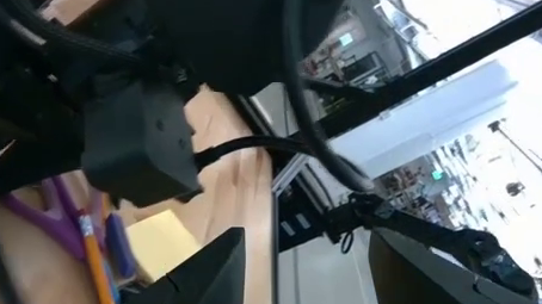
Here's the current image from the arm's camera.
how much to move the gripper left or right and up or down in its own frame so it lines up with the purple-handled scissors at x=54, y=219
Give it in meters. left: 0.165 m / down: 0.064 m
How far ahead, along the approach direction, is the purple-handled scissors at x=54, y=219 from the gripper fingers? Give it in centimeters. 14.5 cm
